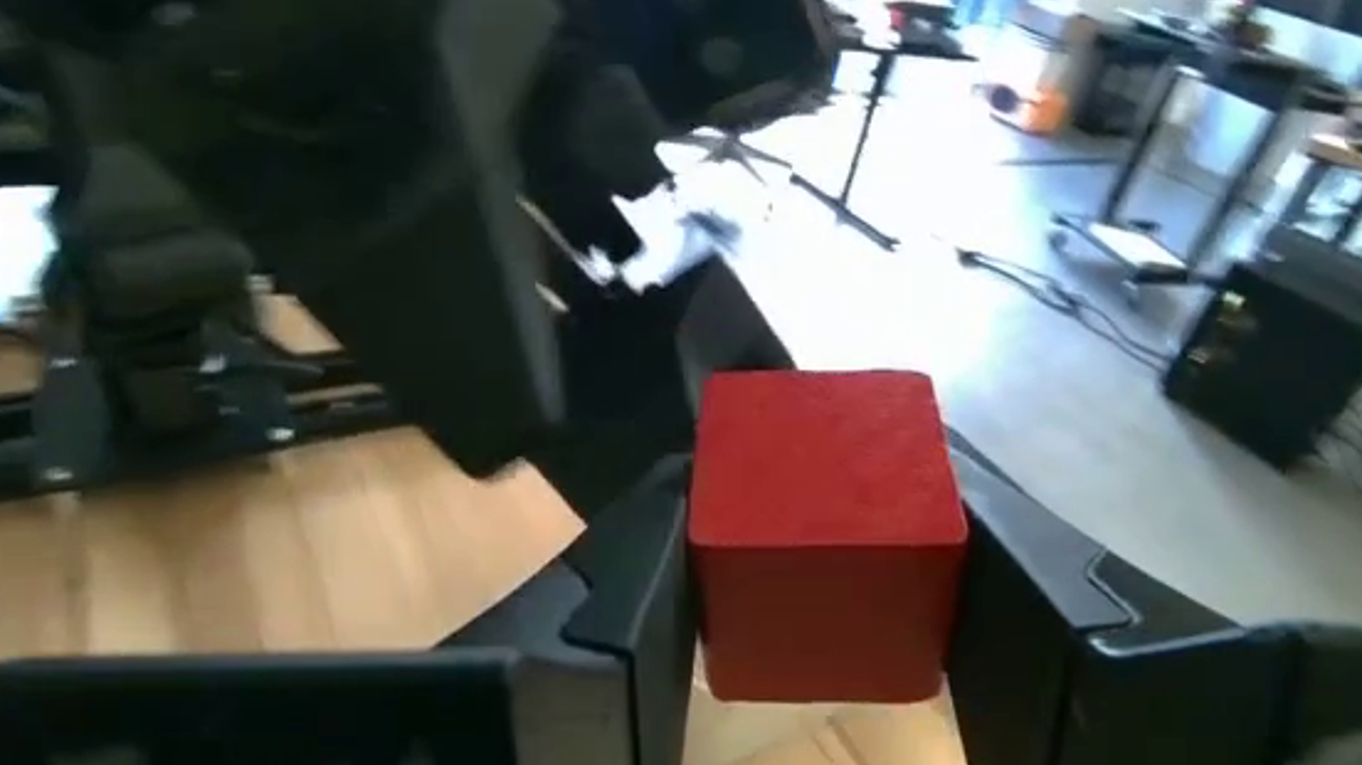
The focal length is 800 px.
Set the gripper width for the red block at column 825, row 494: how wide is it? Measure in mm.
29mm.

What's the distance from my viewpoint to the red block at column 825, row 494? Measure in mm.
86mm.

